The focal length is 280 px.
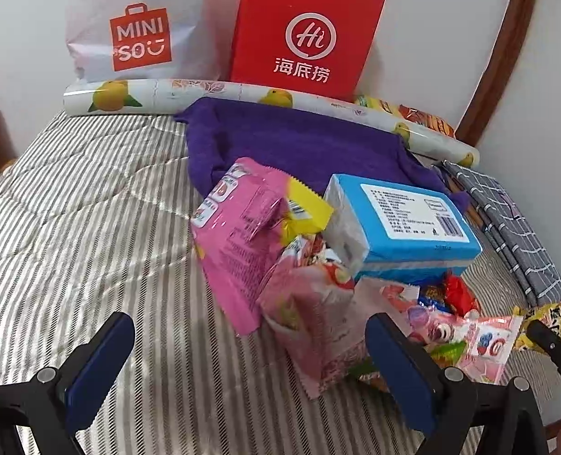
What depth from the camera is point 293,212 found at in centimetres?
17.4

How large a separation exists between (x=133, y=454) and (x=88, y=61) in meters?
0.473

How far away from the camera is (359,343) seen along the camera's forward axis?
16.2cm

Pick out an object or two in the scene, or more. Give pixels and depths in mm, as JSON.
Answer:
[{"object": "white plastic bag", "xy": [136, 9], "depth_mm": 261}, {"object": "red paper bag", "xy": [305, 23], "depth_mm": 357}, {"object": "blue tissue pack", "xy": [401, 219], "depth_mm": 217}, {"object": "purple cloth", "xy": [301, 137], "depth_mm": 409}]

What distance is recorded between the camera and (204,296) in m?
0.189

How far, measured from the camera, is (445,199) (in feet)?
0.910

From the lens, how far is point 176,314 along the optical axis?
0.172 metres

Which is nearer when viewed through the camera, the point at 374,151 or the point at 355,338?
the point at 355,338

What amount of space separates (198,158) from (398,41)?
0.564m

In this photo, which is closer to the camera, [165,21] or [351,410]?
[351,410]

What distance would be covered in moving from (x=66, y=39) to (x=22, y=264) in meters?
0.357

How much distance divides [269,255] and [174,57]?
1.118 ft

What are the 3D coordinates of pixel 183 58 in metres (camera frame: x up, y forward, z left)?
(0.251, 0.341, 0.135)

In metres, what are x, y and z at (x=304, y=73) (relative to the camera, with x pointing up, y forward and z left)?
(0.262, 0.426, -0.046)

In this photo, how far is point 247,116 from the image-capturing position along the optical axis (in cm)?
38.5

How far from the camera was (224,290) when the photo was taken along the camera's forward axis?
7.27 inches

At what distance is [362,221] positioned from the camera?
20.3cm
